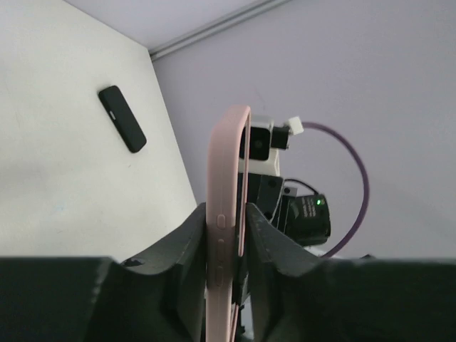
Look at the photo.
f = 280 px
**How far does the phone case seen at (x=225, y=178) lie from the point of view of this shot (cm)? A rough figure will do. Number only.**
11

